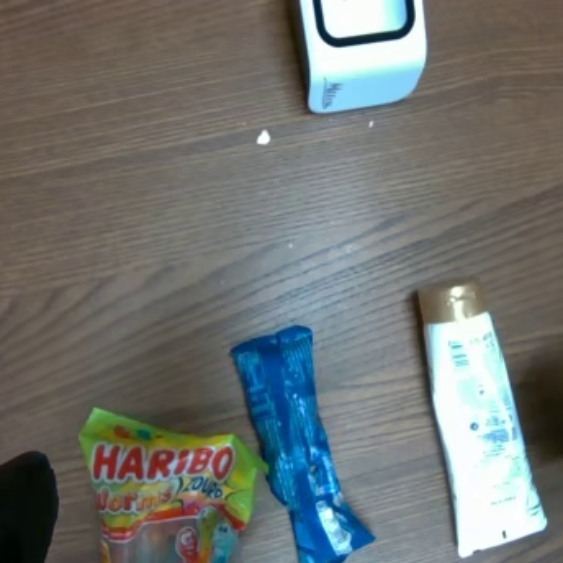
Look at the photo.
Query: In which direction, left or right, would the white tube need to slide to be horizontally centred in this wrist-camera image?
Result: Left
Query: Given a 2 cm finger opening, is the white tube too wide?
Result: Yes
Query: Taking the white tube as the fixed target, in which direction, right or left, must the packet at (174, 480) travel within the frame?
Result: Right
